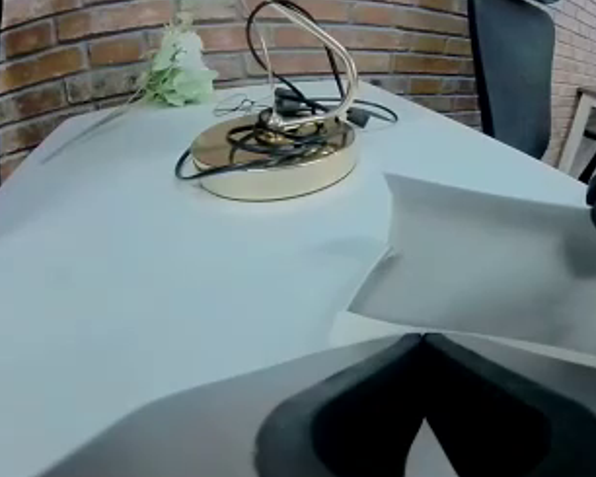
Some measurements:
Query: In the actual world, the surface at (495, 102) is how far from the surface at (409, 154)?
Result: approximately 44.1 centimetres
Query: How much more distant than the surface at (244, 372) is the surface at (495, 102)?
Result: approximately 36.3 centimetres
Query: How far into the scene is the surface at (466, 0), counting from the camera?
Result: approximately 57.4 centimetres
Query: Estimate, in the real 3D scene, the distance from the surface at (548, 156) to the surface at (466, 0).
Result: approximately 105.7 centimetres
